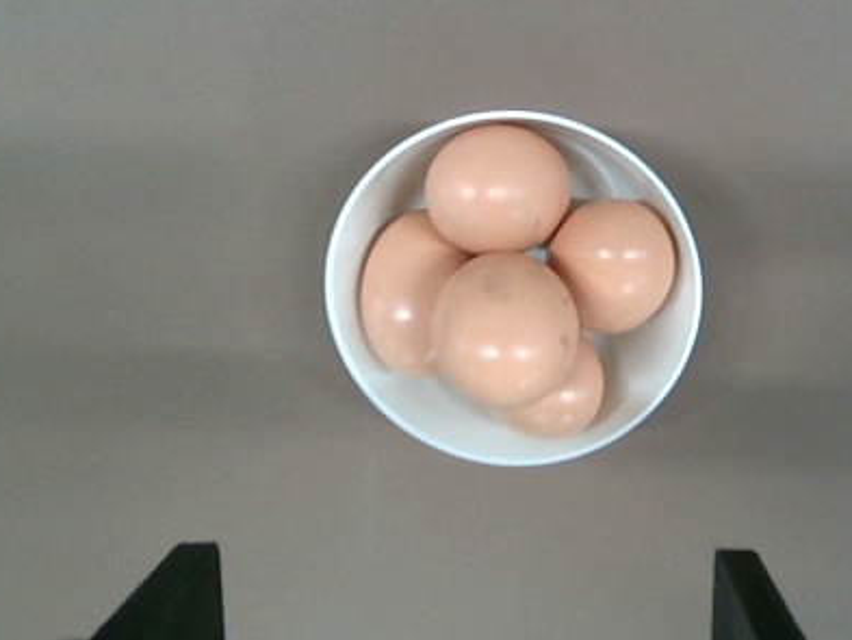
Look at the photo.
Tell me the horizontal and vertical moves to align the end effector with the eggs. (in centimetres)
0.4 centimetres to the right and 3.4 centimetres up

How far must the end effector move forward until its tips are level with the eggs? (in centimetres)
7.0 centimetres

